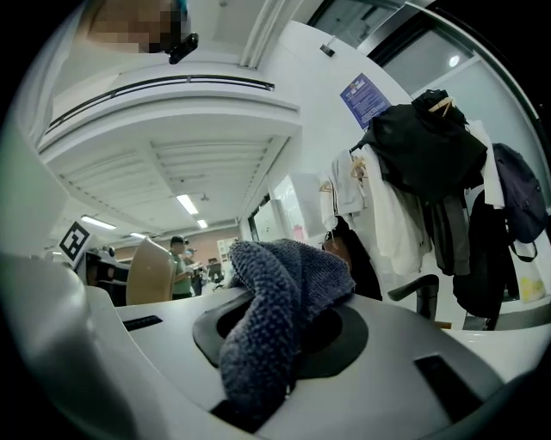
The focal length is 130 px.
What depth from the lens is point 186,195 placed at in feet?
6.91

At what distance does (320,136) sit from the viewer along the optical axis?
1214mm

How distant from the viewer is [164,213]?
2975 mm

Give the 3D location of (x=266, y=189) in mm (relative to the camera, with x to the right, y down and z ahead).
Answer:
(-390, -746, 3211)

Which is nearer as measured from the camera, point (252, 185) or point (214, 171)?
point (214, 171)

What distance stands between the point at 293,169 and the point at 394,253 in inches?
63.29

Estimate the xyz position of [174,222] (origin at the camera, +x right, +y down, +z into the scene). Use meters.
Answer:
(-3.733, 0.108, 3.761)

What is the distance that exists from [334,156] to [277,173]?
1.24 m

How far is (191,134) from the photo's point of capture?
1.12m

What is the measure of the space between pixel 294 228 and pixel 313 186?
511 millimetres

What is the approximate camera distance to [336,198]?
33.76 inches

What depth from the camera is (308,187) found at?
1.28 m

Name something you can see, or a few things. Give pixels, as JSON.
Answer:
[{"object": "bowl", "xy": [148, 270]}, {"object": "cloth", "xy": [275, 318]}]

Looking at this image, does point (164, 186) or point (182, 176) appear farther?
point (182, 176)

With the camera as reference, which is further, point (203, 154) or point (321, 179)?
point (203, 154)

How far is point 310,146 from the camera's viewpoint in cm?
138.4

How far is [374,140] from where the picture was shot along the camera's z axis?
526 mm

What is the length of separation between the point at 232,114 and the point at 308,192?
112.0 cm
